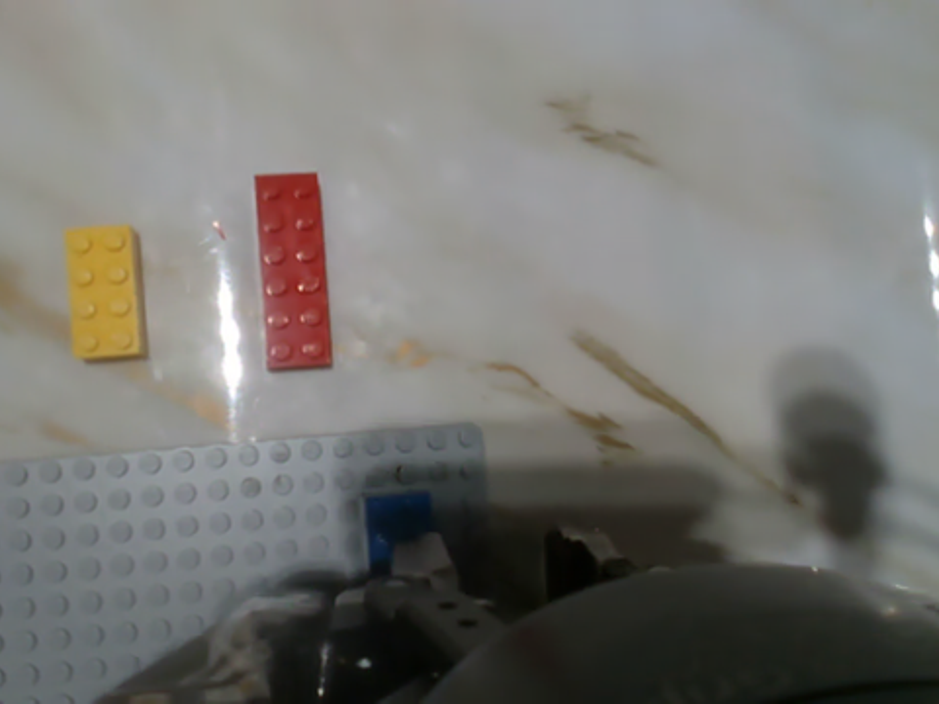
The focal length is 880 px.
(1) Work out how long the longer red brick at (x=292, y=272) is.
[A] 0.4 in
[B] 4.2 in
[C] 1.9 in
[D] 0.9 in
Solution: [C] 1.9 in
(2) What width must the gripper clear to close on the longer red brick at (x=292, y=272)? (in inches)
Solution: 0.6 in
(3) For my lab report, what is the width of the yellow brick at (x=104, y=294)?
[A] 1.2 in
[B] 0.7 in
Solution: [B] 0.7 in
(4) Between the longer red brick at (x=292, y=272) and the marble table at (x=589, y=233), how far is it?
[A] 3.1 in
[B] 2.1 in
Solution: [A] 3.1 in
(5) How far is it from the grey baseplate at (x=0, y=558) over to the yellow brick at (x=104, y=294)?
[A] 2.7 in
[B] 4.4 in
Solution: [A] 2.7 in
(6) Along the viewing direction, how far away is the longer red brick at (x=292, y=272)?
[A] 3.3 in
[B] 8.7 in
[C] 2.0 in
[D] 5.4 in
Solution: [B] 8.7 in
